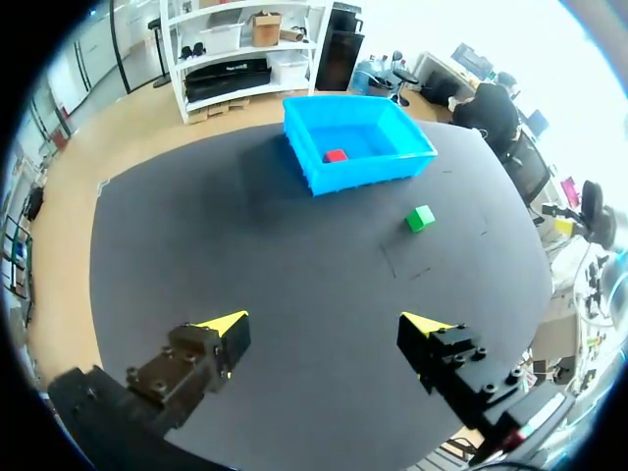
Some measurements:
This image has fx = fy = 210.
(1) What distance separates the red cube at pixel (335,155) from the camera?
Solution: 29.1 cm
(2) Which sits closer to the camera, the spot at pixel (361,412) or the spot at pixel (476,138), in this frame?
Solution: the spot at pixel (361,412)
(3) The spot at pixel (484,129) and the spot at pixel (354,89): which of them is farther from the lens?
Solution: the spot at pixel (354,89)
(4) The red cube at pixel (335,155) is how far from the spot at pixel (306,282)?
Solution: 18.7 cm
